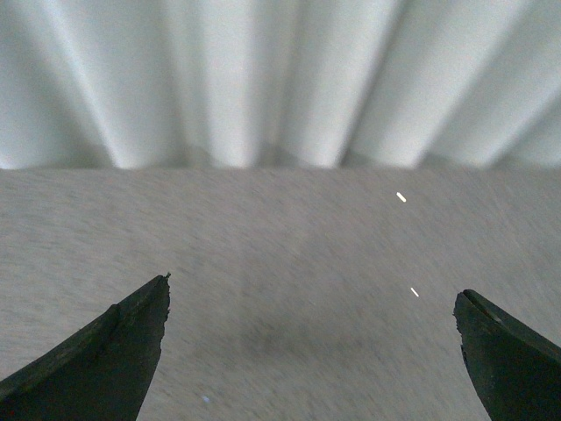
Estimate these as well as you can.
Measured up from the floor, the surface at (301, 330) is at 0.0 cm.
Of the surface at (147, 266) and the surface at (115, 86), the surface at (115, 86) is higher.
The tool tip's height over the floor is 26.9 cm.
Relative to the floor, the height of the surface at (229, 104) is 11.6 cm.
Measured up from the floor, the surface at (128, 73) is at 15.0 cm.
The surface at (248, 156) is 3.5 cm above the floor.
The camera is 36.2 cm above the floor.
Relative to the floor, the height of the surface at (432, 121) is 11.4 cm.
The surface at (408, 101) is 13.4 cm above the floor.
